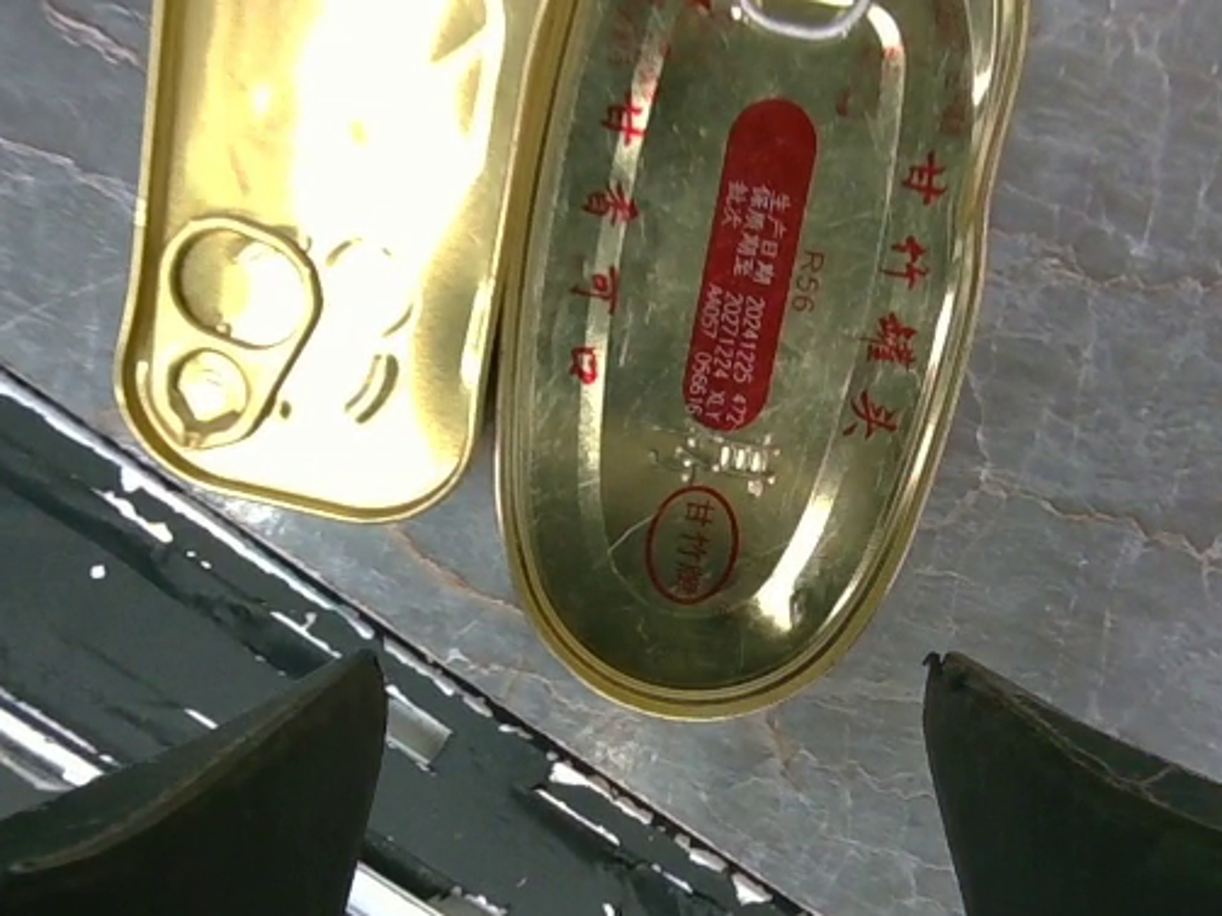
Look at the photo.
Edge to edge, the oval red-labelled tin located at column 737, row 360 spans 13 millimeters.
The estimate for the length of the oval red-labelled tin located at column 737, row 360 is 50 millimeters.
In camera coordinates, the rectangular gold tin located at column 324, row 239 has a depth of 139 millimeters.
